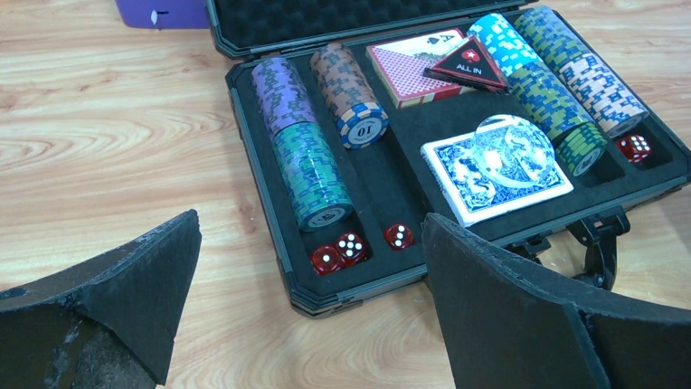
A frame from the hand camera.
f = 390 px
Fingertips: closer than 40 centimeters to the case located at (289, 2)? -> yes
